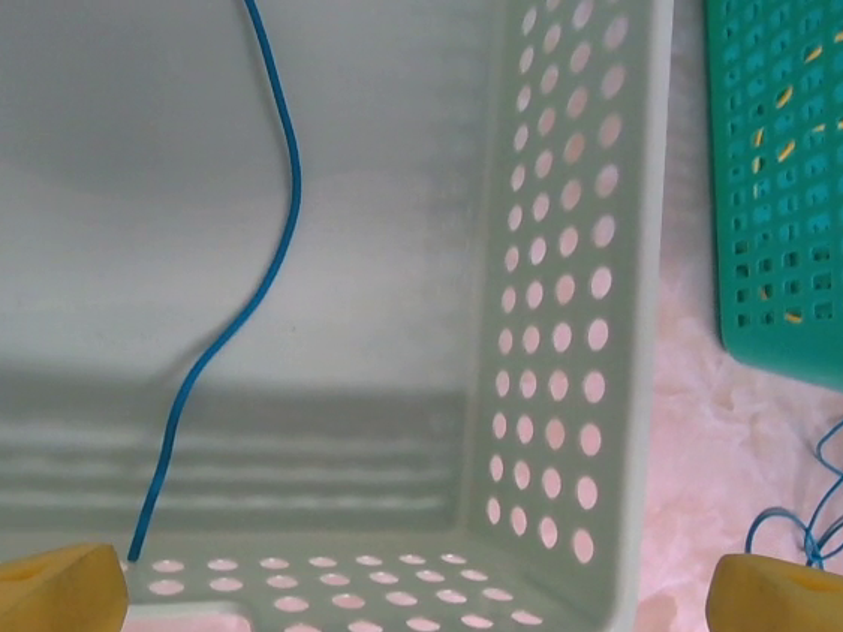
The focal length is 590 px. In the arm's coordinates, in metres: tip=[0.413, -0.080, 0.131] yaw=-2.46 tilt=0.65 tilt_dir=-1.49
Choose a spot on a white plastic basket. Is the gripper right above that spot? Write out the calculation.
White plastic basket: at (400, 508)
Going straight down, the gripper lands at: (283, 487)
Gap right in the image ≈ 0.042 m
Gap up in the image ≈ -0.010 m
Image right, in the arm's axes = (cos(yaw), sin(yaw)) = (cos(-2.46), sin(-2.46)) = (-0.777, -0.630)
Image up, in the arm's axes = (-sin(yaw), cos(yaw)) = (0.630, -0.777)
Move = gap right × image right + gap up × image up = 0.042 × (-0.777, -0.630) + (-0.010) × (0.630, -0.777) = (-0.039, -0.019) m
Goal = tip + move = (0.413, -0.080) + (-0.039, -0.019) = (0.374, -0.099) m
Distance to move = √((-0.039)² + (-0.019)²) = 0.043 m
Lined up (within 0.02 m)? 0.043 ≥ 0.02, so no
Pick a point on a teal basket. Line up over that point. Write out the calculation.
Teal basket: at (803, 71)
Going straight down, the gripper lands at: (283, 487)
Gap right in the image ≈ 0.175 m
Gap up in the image ≈ 0.151 m
Image right, in the arm's axes = (cos(yaw), sin(yaw)) = (cos(-2.46), sin(-2.46)) = (-0.777, -0.630)
Image up, in the arm's axes = (-sin(yaw), cos(yaw)) = (0.630, -0.777)
Move = gap right × image right + gap up × image up = 0.175 × (-0.777, -0.630) + 0.151 × (0.630, -0.777) = (-0.041, -0.228) m
Goal = tip + move = (0.413, -0.080) + (-0.041, -0.228) = (0.372, -0.308) m
Distance to move = √((-0.041)² + (-0.228)²) = 0.232 m
Already lined up (within 0.02 m)? 0.232 ≥ 0.02, so no
